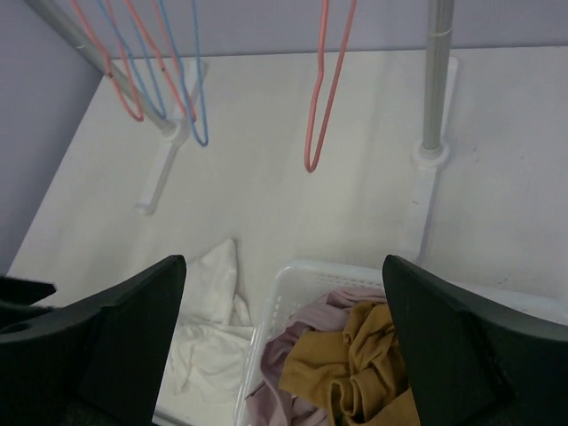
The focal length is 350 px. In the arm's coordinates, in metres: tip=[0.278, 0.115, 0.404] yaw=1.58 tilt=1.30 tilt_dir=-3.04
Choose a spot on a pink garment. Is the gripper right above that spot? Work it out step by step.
Pink garment: at (272, 407)
Where the gripper would land: (360, 329)
Gap right in the image ≈ -0.109 m
Gap up in the image ≈ -0.082 m
Image right, in the arm's axes = (cos(yaw), sin(yaw)) = (cos(1.58), sin(1.58)) = (-0.009, 1.000)
Image up, in the arm's axes = (-sin(yaw), cos(yaw)) = (-1.000, -0.009)
Move = gap right · image right + gap up · image up = -0.109 · (-0.009, 1.000) + (-0.082) · (-1.000, -0.009) = (0.083, -0.108) m
New position = tip + move = (0.278, 0.115) + (0.083, -0.108) = (0.361, 0.007) m
Length of the move = √(0.083² + (-0.108)²) = 0.136 m
Lined up (within 0.02 m)? 0.136 ≥ 0.02, so no
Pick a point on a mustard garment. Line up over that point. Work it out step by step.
Mustard garment: at (350, 372)
Where the gripper would land: (360, 329)
Gap right in the image ≈ -0.015 m
Gap up in the image ≈ -0.045 m
Image right, in the arm's axes = (cos(yaw), sin(yaw)) = (cos(1.58), sin(1.58)) = (-0.009, 1.000)
Image up, in the arm's axes = (-sin(yaw), cos(yaw)) = (-1.000, -0.009)
Move = gap right · image right + gap up · image up = -0.015 · (-0.009, 1.000) + (-0.045) · (-1.000, -0.009) = (0.045, -0.015) m
New position = tip + move = (0.278, 0.115) + (0.045, -0.015) = (0.323, 0.100) m
Length of the move = √(0.045² + (-0.015)²) = 0.047 m
Already lined up (within 0.02 m)? 0.047 ≥ 0.02, so no
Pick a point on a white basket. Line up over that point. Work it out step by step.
White basket: at (304, 280)
Where the gripper would land: (360, 329)
Gap right in the image ≈ -0.072 m
Gap up in the image ≈ 0.070 m
Image right, in the arm's axes = (cos(yaw), sin(yaw)) = (cos(1.58), sin(1.58)) = (-0.009, 1.000)
Image up, in the arm's axes = (-sin(yaw), cos(yaw)) = (-1.000, -0.009)
Move = gap right · image right + gap up · image up = -0.072 · (-0.009, 1.000) + 0.070 · (-1.000, -0.009) = (-0.069, -0.073) m
New position = tip + move = (0.278, 0.115) + (-0.069, -0.073) = (0.209, 0.042) m
Length of the move = √((-0.069)² + (-0.073)²) = 0.100 m
Already lined up (within 0.02 m)? 0.100 ≥ 0.02, so no
